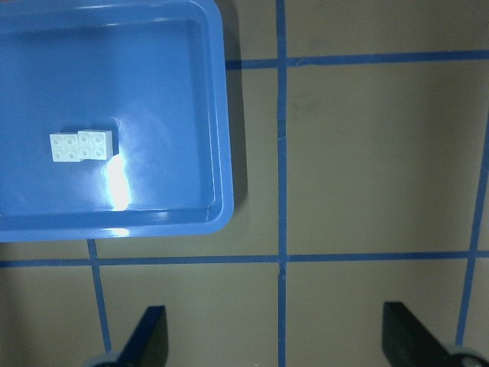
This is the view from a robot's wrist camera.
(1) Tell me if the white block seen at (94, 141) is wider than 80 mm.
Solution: no
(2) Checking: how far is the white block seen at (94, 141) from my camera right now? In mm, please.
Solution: 403
